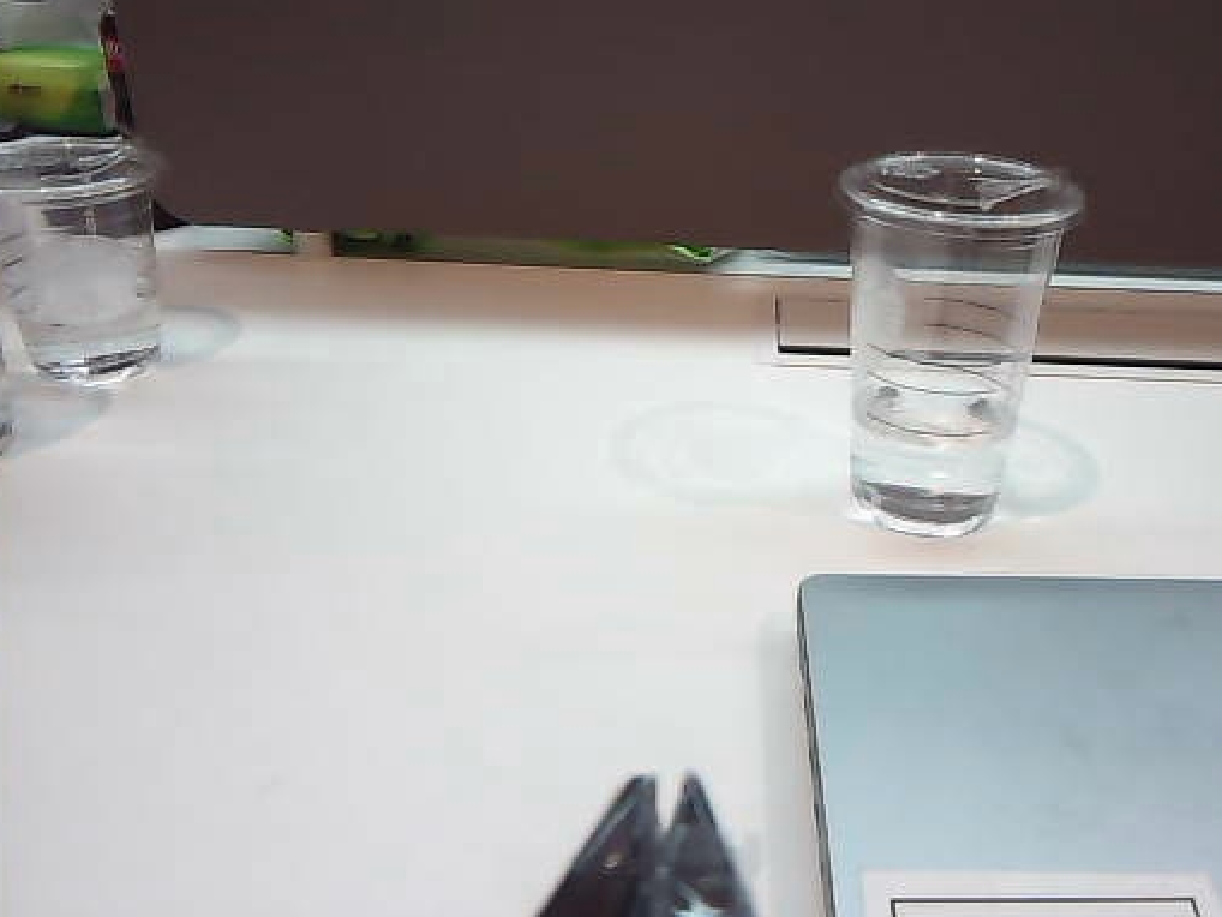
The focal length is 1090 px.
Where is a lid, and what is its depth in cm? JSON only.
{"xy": [930, 190], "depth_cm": 41.7}
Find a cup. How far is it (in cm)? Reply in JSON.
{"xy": [956, 231], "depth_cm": 39.2}
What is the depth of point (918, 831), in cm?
29.0
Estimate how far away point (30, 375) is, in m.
0.554
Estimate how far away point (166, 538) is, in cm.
43.0
